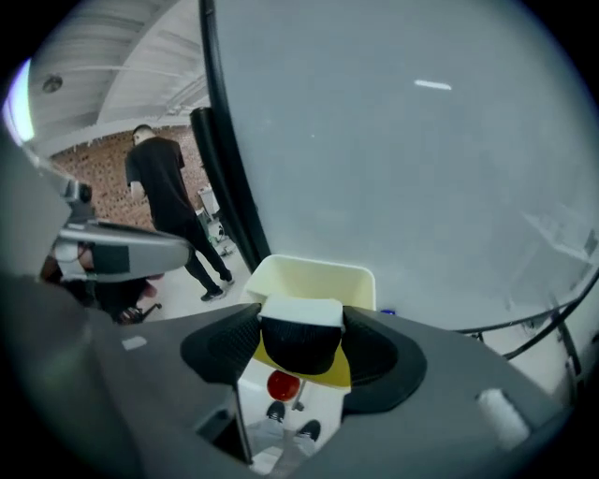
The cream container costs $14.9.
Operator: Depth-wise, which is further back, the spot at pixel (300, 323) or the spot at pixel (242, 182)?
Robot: The spot at pixel (242, 182).
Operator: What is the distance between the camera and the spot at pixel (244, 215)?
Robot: About 13.7 cm.
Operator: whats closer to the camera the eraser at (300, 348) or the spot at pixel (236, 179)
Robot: The eraser at (300, 348).
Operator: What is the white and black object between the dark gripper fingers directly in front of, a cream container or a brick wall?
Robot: A cream container
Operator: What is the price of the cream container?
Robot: The cream container costs $14.9.
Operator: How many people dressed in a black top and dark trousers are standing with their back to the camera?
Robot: There is one such person.
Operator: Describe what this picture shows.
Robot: A fisheye view shows a gripper holding a white and black object by a cream container and a large pale board, with a person in black standing near a brick wall in the background.
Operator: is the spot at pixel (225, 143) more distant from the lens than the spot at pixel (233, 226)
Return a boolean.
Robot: False
